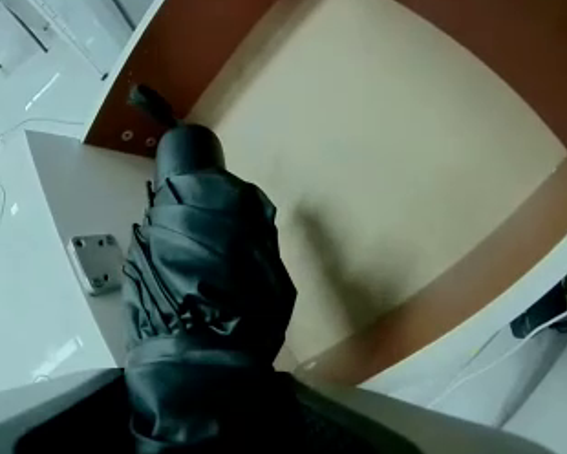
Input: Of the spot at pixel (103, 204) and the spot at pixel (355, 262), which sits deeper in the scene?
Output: spot at pixel (355, 262)
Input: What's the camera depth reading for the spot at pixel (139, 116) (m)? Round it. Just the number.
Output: 0.24
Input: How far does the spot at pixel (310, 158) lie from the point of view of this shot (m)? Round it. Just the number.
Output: 0.23
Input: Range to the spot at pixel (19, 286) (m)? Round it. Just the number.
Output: 0.68
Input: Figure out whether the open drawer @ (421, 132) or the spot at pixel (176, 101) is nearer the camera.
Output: open drawer @ (421, 132)
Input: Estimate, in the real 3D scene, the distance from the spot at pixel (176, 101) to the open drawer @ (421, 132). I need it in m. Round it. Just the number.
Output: 0.22
